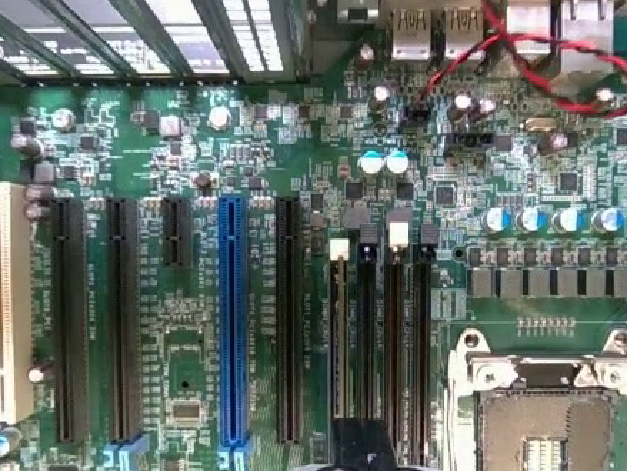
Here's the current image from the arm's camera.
the bare CPU socket @ (546, 441) z distance from camera: 20.5 centimeters.
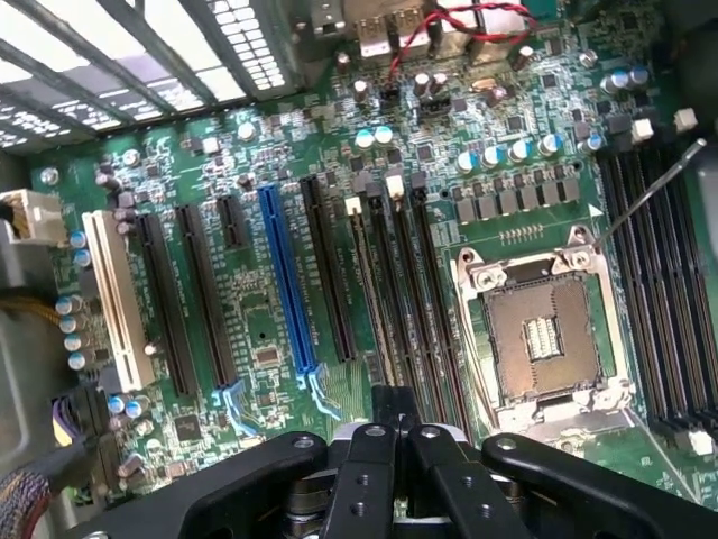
the surface at (496, 48) z distance from camera: 20.1 centimeters.
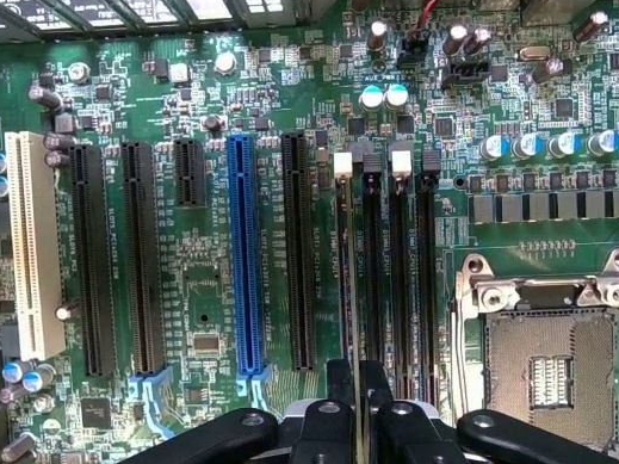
the motherboard @ (200, 308) z distance from camera: 18.8 centimeters.
